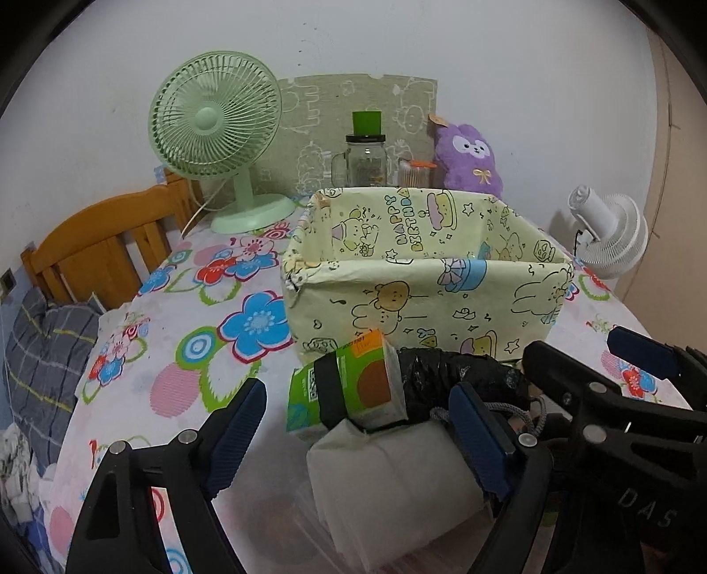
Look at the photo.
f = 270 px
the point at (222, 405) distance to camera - 18.5 cm.
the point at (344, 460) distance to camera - 11.5 cm.
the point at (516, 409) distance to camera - 12.0 cm.
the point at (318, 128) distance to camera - 49.6 cm.
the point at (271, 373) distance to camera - 21.0 cm.
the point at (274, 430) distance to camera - 17.1 cm.
